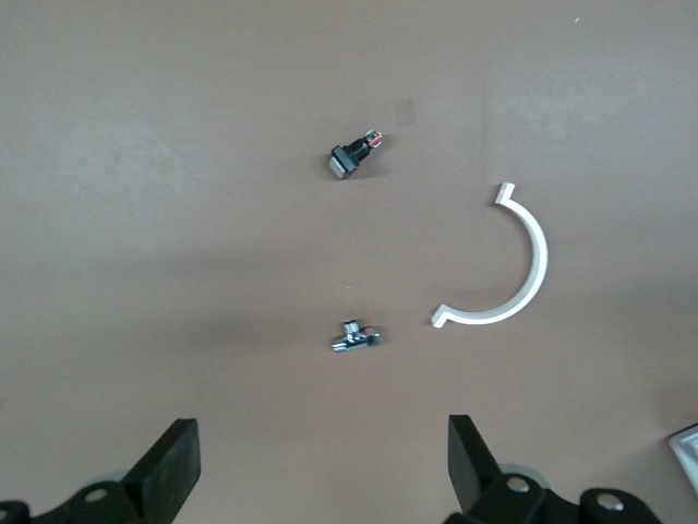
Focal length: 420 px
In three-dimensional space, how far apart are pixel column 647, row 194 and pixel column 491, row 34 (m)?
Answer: 0.266
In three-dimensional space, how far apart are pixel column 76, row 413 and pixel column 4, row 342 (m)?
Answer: 0.139
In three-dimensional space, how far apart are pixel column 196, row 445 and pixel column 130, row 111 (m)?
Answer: 0.492
